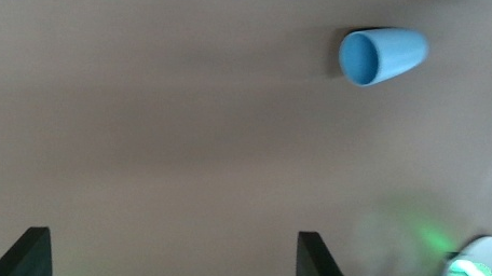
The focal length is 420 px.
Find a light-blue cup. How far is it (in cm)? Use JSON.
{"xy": [385, 58], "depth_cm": 56.1}
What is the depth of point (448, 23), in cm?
67.8
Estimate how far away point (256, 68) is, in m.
0.586
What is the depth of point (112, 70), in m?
0.515
